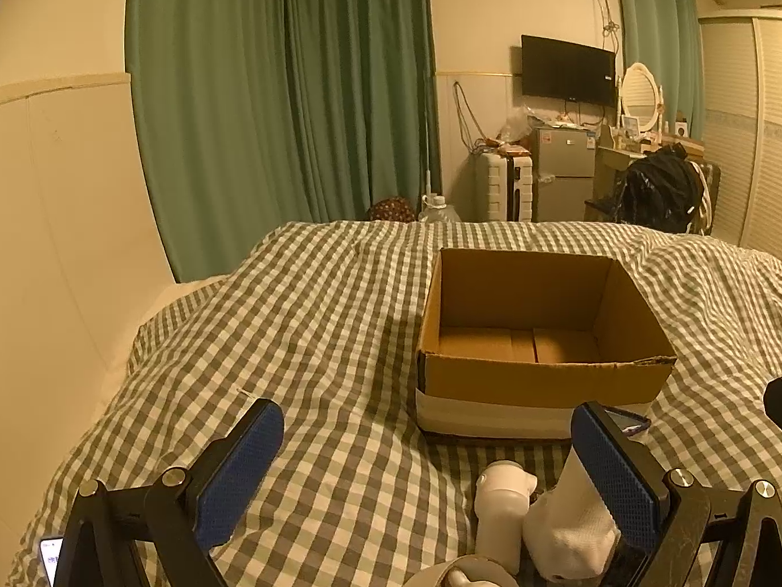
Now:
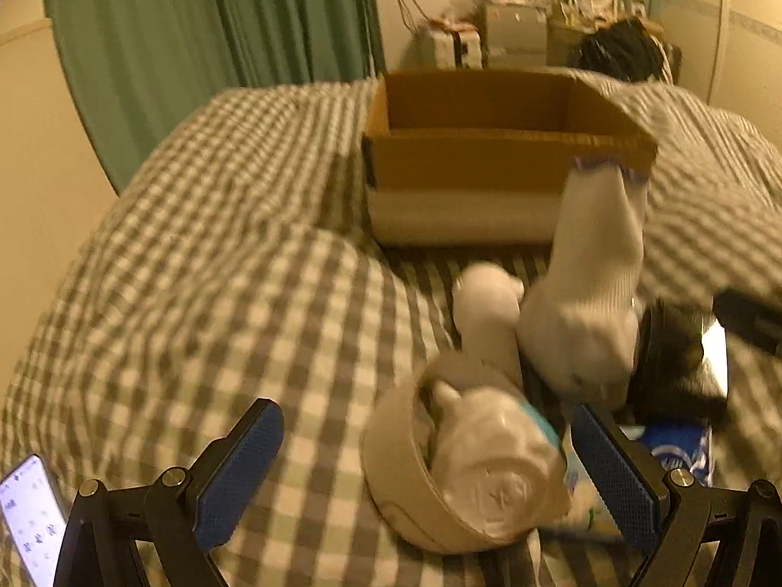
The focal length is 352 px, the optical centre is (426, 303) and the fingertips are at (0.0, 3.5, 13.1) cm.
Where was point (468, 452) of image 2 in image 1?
out of view
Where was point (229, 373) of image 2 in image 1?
[298, 548]
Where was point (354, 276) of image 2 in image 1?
[398, 472]
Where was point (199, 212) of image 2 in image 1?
[264, 368]
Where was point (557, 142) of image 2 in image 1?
[583, 367]
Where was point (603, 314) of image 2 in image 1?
[584, 540]
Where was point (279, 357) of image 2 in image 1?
[336, 541]
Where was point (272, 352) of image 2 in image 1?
[332, 537]
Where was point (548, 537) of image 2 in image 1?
out of view
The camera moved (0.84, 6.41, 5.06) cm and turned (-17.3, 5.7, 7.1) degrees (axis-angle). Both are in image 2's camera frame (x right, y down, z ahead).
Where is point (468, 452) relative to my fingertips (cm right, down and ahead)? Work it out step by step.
Match in image 1: out of view, so can't triangulate
Depth by eye ≈ 9.9 cm
Right of the camera ≈ 1.3 cm
Down from the camera ≈ 4.5 cm
From the fingertips = (right, down, depth) - fingertips = (1.3, 4.5, 9.9) - (0.0, 3.5, 13.1) = (1.3, 1.0, -3.2) cm
Is that point where the fingertips would close? maybe
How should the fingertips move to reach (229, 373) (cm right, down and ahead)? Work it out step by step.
Match in image 1: (298, 548)
Lens distortion: large, but it mostly cancels out here
With the camera's turn undone = (298, 548) rotated by (17.3, -5.7, -7.1) degrees = (301, 433)
Disparity in x = 301 - 229 = 72 px
Pixels from centre = 301 - 426 = -125 px
Depth = (focal length × move right - pixels from centre × move ahead) / disparity = (352 × 0.84 - (-125) × 5.06) / 72 = (295.68 - (-632.5)) / 72 = 928.18 / 72 = 12.9 cm
Right of the camera ≈ -8.3 cm
Down from the camera ≈ 3.0 cm
From the fingertips = (right, down, depth) - fingertips = (-8.3, 3.0, 12.9) - (0.0, 3.5, 13.1) = (-8.3, -0.5, -0.2) cm
Is that point where the fingertips would close? no
